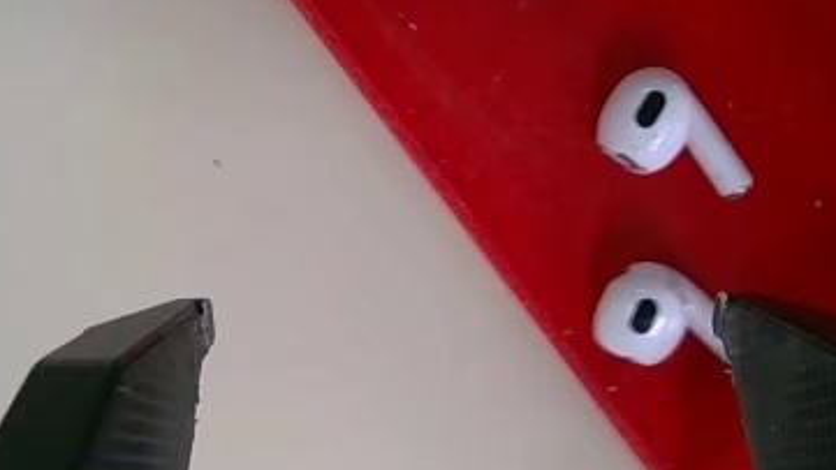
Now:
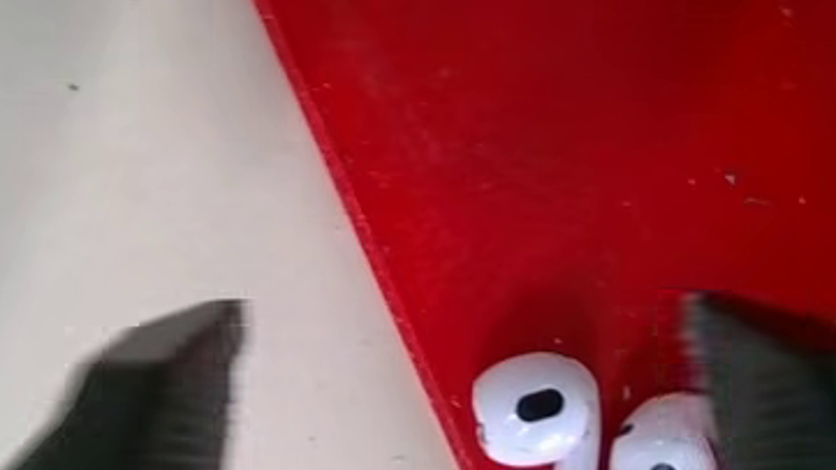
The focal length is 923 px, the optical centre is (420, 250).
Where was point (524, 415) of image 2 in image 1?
[638, 328]
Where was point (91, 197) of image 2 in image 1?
[248, 246]
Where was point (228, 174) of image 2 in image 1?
[349, 200]
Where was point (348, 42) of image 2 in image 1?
[420, 74]
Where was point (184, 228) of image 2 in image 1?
[325, 251]
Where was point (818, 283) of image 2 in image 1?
[819, 167]
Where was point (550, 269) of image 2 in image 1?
[614, 209]
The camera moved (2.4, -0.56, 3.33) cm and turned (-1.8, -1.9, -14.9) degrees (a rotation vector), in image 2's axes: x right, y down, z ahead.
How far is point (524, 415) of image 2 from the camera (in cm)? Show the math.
Same point in image 1: (638, 328)
Lens distortion: small
Corrected for the turn = (638, 328) rotated by (1.8, 1.9, 14.9) degrees = (646, 357)
Disparity in x = 646 − 524 = 122 px
Pixels from centre = 646 − 420 = 226 px
Depth = (focal length × move right − pixels from centre × move ahead) / disparity = (923 × 2.4 − 226 × 3.33) / 122 = (2215.2 − 752.58) / 122 = 1462.62 / 122 = 12.0 cm
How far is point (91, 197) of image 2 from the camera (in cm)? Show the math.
Same point in image 1: (248, 246)
Lens distortion: small
Corrected for the turn = (248, 246) rotated by (1.8, 1.9, 14.9) degrees = (289, 177)
Disparity in x = 289 − 91 = 198 px
Pixels from centre = 289 − 420 = -131 px
Depth = (focal length × move right − pixels from centre × move ahead) / disparity = (923 × 2.4 − (-131) × 3.33) / 198 = (2215.2 − (-436.23)) / 198 = 2651.43 / 198 = 13.4 cm
